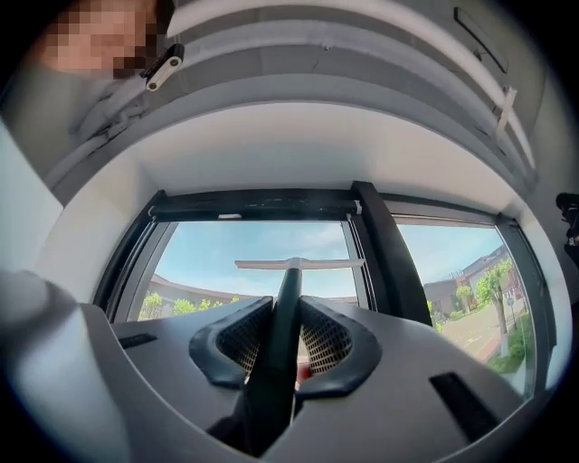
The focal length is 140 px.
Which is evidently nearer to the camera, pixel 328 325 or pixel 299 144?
pixel 328 325

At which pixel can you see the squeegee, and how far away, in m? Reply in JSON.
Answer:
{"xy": [298, 265], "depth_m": 0.153}

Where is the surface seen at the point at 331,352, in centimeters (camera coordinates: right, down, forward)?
(2.6, 7.2, 6.2)

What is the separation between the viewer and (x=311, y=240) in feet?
1.537

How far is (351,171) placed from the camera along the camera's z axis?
44.6 centimetres

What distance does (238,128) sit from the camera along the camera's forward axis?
1.140 ft

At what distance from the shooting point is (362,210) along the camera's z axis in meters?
0.408

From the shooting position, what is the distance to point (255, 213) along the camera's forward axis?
1.390ft

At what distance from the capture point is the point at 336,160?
1.378 ft

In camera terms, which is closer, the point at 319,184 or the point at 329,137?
the point at 329,137

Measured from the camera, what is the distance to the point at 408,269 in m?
0.255

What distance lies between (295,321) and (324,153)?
18.11 inches

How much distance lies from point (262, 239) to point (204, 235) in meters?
0.247

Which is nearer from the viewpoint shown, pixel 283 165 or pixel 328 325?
pixel 328 325

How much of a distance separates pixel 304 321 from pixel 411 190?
0.700 meters

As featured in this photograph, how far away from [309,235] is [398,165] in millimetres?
429

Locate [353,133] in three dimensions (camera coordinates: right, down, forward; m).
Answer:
(0.201, -0.291, 0.340)

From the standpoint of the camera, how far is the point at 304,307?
3.74 inches
